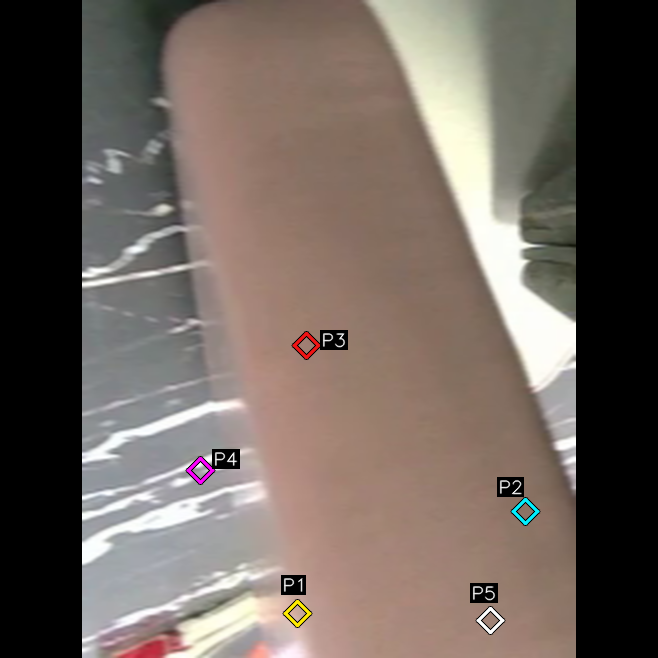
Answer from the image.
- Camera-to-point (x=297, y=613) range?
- 6.9 cm
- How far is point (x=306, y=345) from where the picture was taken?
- 6.9 cm
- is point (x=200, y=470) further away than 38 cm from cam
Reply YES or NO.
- NO
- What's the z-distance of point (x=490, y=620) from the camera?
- 6.4 cm
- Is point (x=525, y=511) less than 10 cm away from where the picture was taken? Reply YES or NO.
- YES
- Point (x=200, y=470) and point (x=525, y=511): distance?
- 17.2 cm
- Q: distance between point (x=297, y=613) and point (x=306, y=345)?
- 2.0 cm
